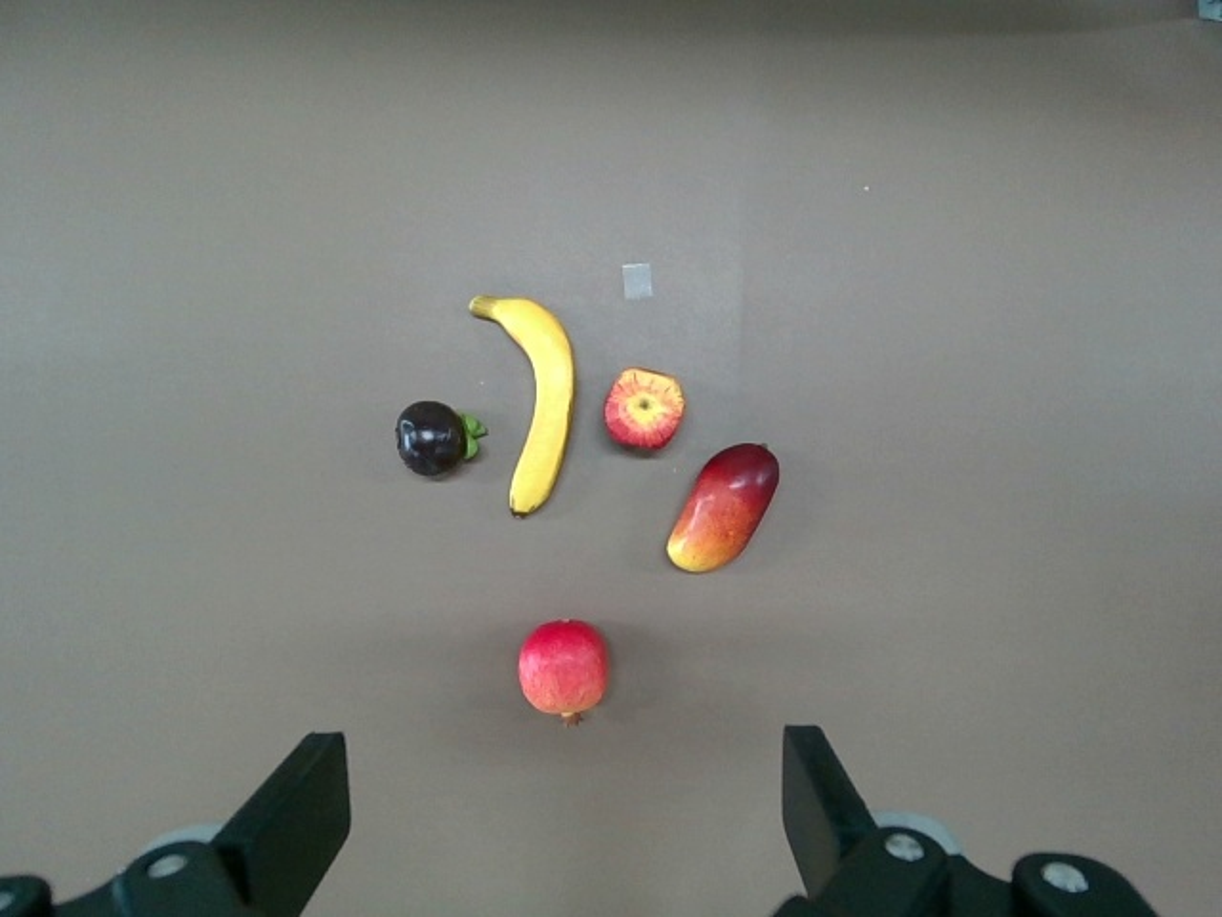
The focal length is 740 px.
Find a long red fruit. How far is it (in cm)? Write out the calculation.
Position in the image: (736, 486)
Edge pixels: (692, 572), (755, 445)
Size in the image = sqrt((755 - 692)^2 + (572 - 445)^2) = 142 px
Real size: about 11.7 cm
Distance = focal length * real size / size in the image = 740 * 11.7 / 142 = 61.0 cm
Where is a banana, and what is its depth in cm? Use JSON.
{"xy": [527, 323], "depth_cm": 62.1}
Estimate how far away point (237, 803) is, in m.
0.665
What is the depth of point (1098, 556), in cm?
65.4
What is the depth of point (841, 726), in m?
0.661
